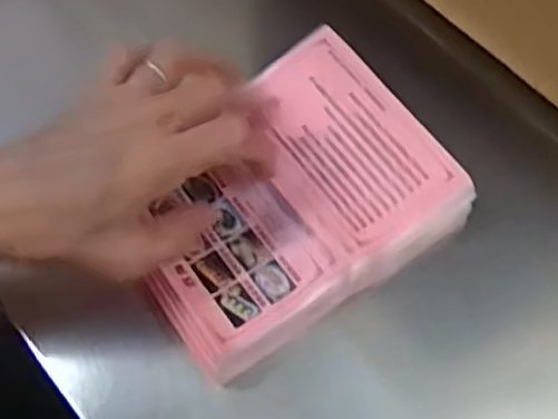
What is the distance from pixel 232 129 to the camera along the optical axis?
1.114 ft

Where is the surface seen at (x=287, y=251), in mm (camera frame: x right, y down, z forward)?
(5, 21, 384)

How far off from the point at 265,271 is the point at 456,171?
0.369 ft

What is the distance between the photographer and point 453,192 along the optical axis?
38.9 cm

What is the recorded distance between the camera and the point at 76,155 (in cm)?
31.8

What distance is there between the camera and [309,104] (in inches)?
16.69

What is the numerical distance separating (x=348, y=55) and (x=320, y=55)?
1.7 cm

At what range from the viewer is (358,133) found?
1.348 feet

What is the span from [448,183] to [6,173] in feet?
0.712

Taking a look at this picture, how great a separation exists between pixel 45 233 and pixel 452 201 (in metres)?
0.204

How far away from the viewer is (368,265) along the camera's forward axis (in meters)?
0.383

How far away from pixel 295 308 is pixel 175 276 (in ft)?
0.202

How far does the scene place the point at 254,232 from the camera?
0.392m

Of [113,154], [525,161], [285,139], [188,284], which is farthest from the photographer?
[525,161]

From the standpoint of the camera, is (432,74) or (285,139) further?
(432,74)

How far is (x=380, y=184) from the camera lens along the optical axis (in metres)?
0.401

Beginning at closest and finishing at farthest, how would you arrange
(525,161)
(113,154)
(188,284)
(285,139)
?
(113,154), (188,284), (285,139), (525,161)

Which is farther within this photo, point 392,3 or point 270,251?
point 392,3

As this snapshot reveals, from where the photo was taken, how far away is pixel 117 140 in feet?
1.056

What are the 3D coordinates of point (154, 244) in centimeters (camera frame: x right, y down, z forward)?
(-5.5, 1.6, 33.3)

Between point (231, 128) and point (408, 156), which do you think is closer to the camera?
point (231, 128)

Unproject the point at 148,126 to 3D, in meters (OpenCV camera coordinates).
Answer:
(-0.058, -0.037, 0.332)

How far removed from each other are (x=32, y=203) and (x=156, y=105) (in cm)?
7.1
